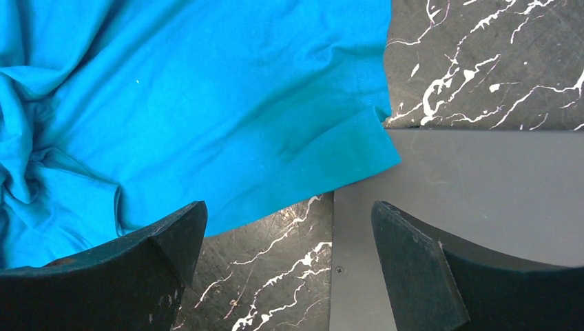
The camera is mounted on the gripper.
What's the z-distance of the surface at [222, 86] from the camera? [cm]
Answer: 24.5 centimetres
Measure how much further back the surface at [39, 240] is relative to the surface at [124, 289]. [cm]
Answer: 21.3 centimetres
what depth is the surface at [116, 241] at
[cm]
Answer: 9.4 centimetres
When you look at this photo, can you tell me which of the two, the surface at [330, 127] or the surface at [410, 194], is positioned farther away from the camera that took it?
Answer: the surface at [330, 127]
